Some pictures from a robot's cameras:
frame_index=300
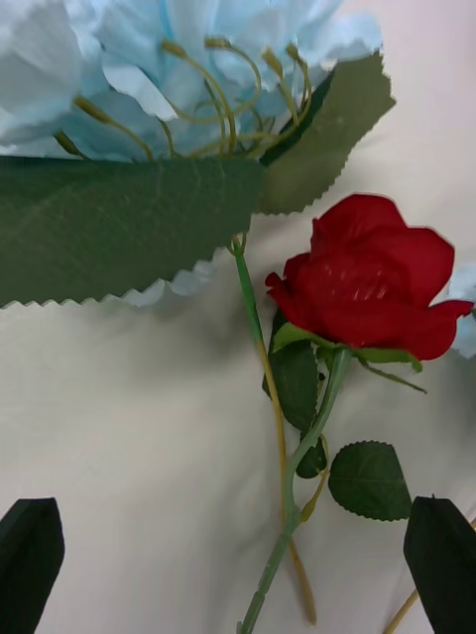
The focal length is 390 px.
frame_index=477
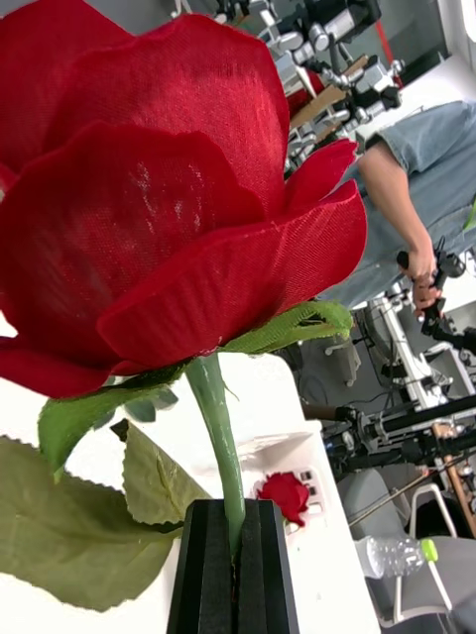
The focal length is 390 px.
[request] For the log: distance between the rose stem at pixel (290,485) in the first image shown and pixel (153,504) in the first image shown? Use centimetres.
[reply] 6.9
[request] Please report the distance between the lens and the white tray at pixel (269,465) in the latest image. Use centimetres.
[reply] 68.1
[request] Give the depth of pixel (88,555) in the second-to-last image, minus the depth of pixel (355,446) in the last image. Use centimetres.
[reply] -78.5
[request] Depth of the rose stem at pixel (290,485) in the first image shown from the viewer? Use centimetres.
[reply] 19.5
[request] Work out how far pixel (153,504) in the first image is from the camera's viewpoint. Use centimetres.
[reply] 19.1
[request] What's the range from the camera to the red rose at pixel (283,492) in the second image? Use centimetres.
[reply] 60.1
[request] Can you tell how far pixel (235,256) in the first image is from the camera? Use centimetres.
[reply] 20.2
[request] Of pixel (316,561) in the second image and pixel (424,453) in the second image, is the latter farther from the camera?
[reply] yes
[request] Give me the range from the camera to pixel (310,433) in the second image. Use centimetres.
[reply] 64.9
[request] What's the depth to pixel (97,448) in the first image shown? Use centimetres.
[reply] 18.6
